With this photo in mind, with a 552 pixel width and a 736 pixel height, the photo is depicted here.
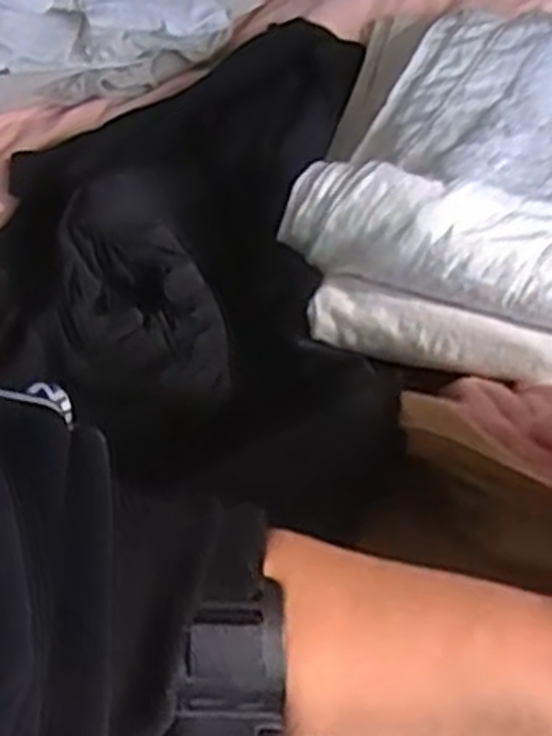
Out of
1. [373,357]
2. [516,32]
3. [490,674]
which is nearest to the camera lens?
[490,674]

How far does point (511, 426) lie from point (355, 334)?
0.14 m

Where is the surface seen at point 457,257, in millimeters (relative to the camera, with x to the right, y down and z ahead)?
(129, -82, 739)

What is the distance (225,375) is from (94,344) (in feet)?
0.35

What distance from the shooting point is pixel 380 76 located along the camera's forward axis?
0.95m

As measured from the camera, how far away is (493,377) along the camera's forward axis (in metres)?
0.74

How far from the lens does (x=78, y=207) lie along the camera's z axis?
803 millimetres

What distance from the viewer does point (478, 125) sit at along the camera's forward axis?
861mm

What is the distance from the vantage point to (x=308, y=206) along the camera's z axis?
2.565 feet

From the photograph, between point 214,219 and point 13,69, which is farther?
point 13,69

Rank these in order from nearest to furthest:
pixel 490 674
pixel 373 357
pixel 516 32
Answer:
pixel 490 674 < pixel 373 357 < pixel 516 32

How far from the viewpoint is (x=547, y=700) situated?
11.44 inches

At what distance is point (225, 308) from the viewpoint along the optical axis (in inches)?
32.15

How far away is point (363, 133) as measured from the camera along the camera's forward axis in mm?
893

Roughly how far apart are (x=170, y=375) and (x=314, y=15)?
1.521 ft

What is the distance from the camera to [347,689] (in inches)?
11.86

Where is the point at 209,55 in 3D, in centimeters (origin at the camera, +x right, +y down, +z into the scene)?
(-6.8, -32.3, 99.5)

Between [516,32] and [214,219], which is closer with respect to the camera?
[214,219]

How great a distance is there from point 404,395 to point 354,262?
113 millimetres

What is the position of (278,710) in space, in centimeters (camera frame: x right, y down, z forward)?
(-0.1, 9.9, 30.5)

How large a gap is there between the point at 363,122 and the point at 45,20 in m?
0.34

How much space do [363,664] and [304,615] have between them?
21 mm

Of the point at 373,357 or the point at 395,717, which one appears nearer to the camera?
the point at 395,717
